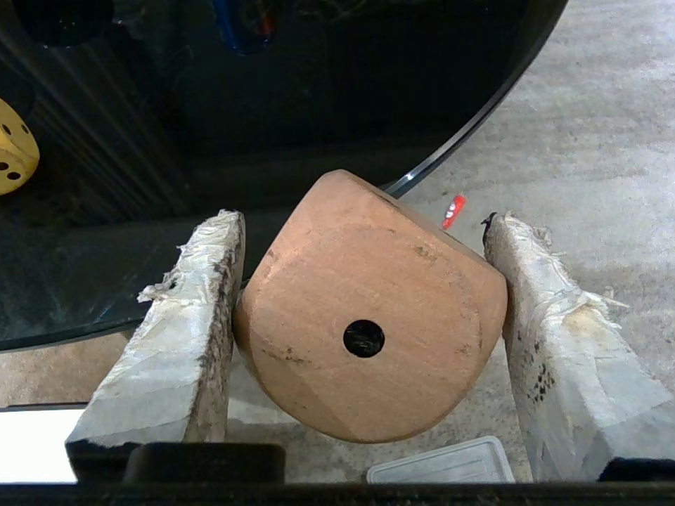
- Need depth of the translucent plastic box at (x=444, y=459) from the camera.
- Approximately 60.7 centimetres
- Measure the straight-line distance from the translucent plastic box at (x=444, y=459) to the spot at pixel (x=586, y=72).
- Approximately 70.9 centimetres
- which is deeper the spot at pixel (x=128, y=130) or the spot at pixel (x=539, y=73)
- The spot at pixel (x=539, y=73)
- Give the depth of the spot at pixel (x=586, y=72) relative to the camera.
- Approximately 82.4 centimetres
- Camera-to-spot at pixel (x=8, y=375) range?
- Approximately 69.8 centimetres
